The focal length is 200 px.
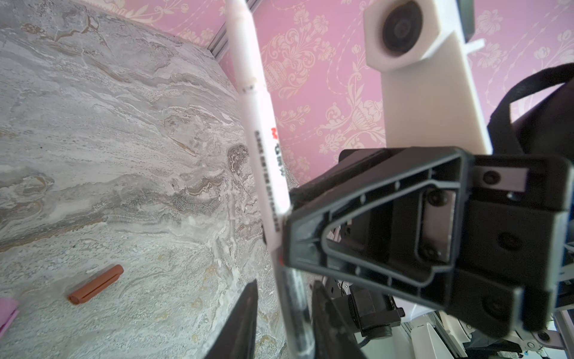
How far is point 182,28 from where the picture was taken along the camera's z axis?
57.0cm

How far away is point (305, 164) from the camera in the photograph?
70.5 cm

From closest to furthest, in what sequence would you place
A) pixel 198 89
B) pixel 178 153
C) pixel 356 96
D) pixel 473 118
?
pixel 473 118 → pixel 178 153 → pixel 198 89 → pixel 356 96

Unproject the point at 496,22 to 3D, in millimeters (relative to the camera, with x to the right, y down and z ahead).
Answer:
(487, -329, 465)

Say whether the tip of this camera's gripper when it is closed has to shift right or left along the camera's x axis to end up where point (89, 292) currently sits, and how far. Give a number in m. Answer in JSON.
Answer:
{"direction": "left", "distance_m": 0.186}

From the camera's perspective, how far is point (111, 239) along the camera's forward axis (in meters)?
0.23

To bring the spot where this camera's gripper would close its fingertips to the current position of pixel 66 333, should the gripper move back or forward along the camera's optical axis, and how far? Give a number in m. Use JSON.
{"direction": "forward", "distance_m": 0.083}

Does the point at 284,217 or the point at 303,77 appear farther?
the point at 303,77

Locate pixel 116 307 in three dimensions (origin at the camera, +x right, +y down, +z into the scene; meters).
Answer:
(-0.174, 0.127, 0.208)

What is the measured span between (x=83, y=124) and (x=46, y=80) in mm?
68

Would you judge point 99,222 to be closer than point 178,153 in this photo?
Yes

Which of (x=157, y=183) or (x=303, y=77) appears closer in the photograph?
(x=157, y=183)

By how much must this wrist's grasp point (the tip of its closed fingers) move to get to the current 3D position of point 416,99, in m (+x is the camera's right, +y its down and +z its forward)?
(0.071, -0.089, 0.013)

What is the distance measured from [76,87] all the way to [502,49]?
2.763 ft

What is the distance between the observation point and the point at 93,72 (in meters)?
0.32

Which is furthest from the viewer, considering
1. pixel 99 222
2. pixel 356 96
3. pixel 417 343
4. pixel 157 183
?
pixel 417 343

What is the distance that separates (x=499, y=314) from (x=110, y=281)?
29.5 cm

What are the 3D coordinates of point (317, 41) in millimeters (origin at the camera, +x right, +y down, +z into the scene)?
(97, -374, 602)

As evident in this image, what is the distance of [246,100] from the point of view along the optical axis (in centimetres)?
5.9

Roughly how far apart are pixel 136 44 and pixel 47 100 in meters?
0.24

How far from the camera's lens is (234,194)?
418 mm

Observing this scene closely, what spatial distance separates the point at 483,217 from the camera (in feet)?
0.28

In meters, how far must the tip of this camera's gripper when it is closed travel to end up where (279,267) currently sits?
0.04

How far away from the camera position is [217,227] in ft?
1.14

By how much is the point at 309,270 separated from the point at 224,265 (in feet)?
0.96

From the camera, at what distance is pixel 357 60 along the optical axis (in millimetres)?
578
